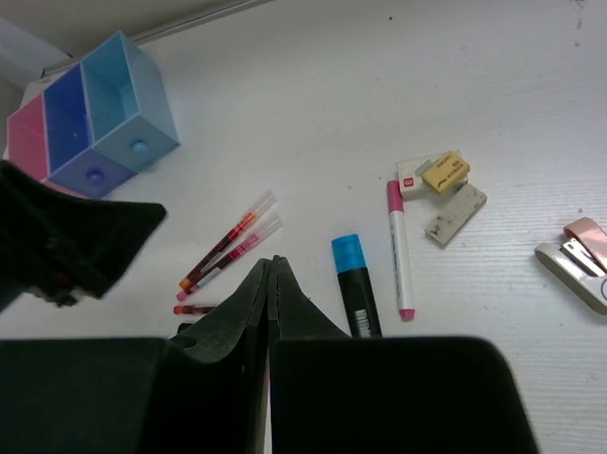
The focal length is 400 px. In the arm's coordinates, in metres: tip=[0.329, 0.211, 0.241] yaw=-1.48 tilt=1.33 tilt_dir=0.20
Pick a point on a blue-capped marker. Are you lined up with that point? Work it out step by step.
Blue-capped marker: pixel (353, 279)
Going straight down, the gripper lands at: (395, 337)
Gap right in the picture ≈ -0.026 m
Gap up in the picture ≈ 0.048 m
Picture right, in the arm's axes = (cos(yaw), sin(yaw)) = (cos(-1.48), sin(-1.48)) = (0.091, -0.996)
Picture up, in the arm's axes = (-sin(yaw), cos(yaw)) = (0.996, 0.091)
Move = gap right × picture right + gap up × picture up = -0.026 × (0.091, -0.996) + 0.048 × (0.996, 0.091) = (0.045, 0.030) m
Goal = tip + move = (0.329, 0.211) + (0.045, 0.030) = (0.374, 0.241) m
Length of the move = √(0.045² + 0.030²) = 0.054 m
Lined up (within 0.02 m)? 0.054 ≥ 0.02, so no
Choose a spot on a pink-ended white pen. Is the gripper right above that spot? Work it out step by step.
Pink-ended white pen: pixel (397, 212)
Going straight down, the gripper lands at: (395, 337)
Gap right in the picture ≈ 0.017 m
Gap up in the picture ≈ 0.104 m
Picture right, in the arm's axes = (cos(yaw), sin(yaw)) = (cos(-1.48), sin(-1.48)) = (0.091, -0.996)
Picture up, in the arm's axes = (-sin(yaw), cos(yaw)) = (0.996, 0.091)
Move = gap right × picture right + gap up × picture up = 0.017 × (0.091, -0.996) + 0.104 × (0.996, 0.091) = (0.105, -0.007) m
Goal = tip + move = (0.329, 0.211) + (0.105, -0.007) = (0.434, 0.204) m
Length of the move = √(0.105² + (-0.007)²) = 0.105 m
Lined up (within 0.02 m)? 0.105 ≥ 0.02, so no
